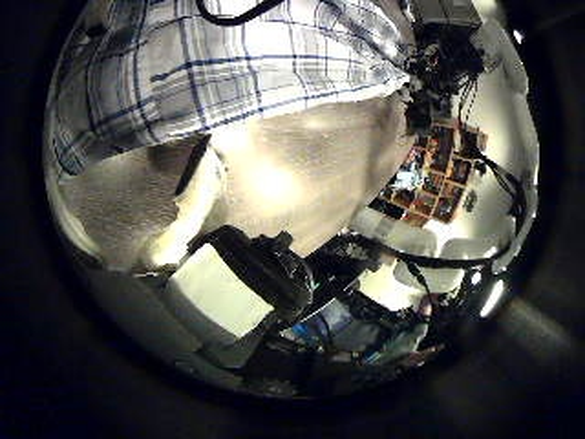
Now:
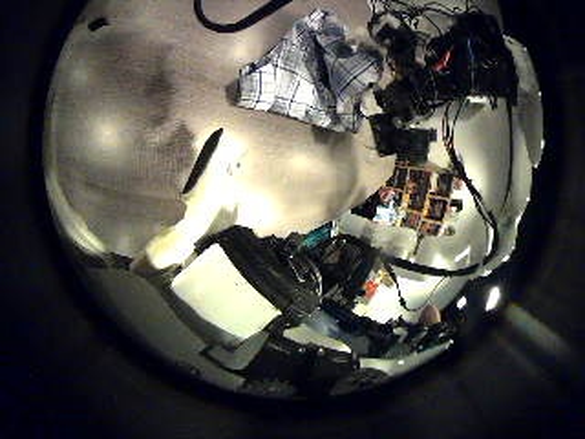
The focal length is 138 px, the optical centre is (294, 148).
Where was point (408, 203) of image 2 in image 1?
[431, 163]
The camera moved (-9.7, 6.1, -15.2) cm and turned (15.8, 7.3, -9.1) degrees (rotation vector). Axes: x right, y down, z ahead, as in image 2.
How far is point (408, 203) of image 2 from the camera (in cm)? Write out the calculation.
Match in image 1: (431, 163)
Lens distortion: too large to triangulate
Estimated depth ≈ 175.1 cm
